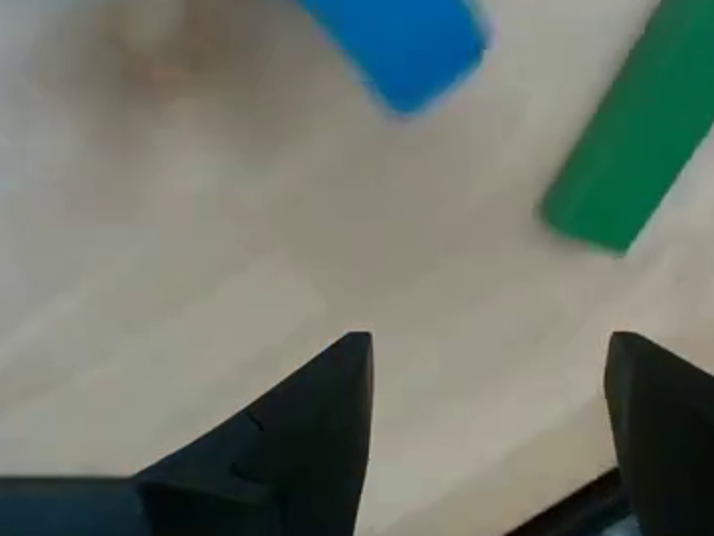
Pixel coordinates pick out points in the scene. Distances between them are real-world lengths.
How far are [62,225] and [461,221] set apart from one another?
9.9 centimetres

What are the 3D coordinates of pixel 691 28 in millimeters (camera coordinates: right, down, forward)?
(78, -56, 141)

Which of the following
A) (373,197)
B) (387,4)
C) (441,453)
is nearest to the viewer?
(387,4)

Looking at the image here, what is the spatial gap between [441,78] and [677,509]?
0.198ft

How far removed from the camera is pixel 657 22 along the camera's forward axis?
0.491 ft

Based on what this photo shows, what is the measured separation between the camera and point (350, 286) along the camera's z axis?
0.179 metres

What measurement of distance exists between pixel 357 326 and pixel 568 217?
0.067 meters

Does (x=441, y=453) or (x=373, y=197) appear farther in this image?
(x=441, y=453)

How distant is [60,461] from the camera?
19.4 cm

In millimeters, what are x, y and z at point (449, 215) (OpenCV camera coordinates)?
(25, -14, 172)

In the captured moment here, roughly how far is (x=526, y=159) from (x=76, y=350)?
0.421ft

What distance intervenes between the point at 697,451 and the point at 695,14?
11.3cm

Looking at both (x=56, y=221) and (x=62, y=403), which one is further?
(x=62, y=403)

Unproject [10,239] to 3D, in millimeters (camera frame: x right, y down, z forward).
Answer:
(-79, -7, 155)

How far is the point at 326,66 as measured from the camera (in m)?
0.145

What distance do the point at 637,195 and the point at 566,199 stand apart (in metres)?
0.018

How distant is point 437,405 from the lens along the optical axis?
211 millimetres

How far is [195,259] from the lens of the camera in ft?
0.544

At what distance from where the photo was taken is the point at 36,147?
0.474 ft

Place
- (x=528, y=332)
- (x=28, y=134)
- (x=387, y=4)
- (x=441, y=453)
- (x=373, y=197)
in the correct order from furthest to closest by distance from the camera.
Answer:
(x=441, y=453) → (x=528, y=332) → (x=373, y=197) → (x=28, y=134) → (x=387, y=4)

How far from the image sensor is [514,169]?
16.8 centimetres

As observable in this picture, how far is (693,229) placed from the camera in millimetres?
191

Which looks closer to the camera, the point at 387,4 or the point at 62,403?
the point at 387,4
